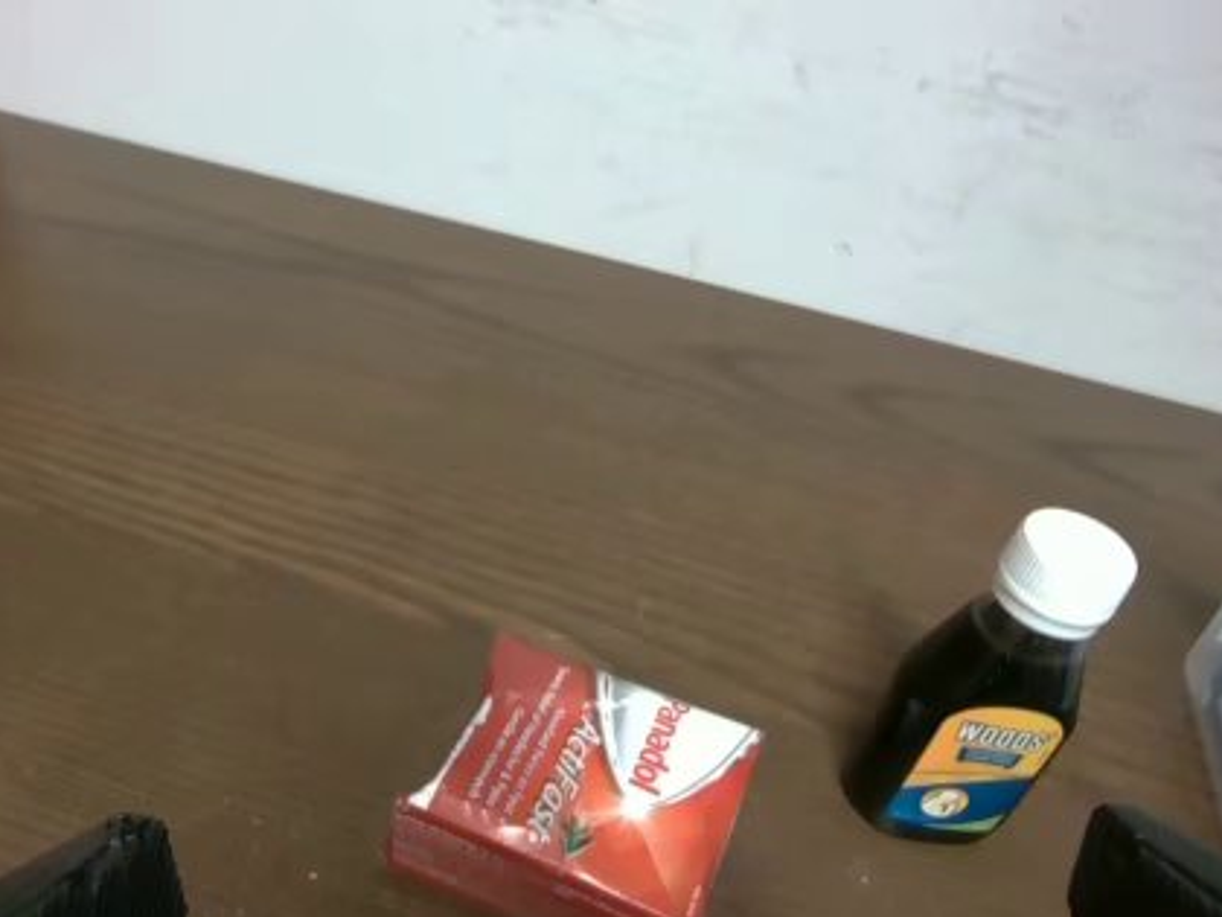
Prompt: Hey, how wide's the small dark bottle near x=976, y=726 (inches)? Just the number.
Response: 2

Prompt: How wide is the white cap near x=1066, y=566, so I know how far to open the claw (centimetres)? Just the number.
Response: 3

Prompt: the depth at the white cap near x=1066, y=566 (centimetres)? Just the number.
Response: 23

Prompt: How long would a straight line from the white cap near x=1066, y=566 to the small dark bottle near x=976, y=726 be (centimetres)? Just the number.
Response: 6

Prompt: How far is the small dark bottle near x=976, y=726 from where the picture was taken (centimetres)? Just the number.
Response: 26

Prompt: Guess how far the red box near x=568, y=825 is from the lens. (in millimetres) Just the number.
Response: 242

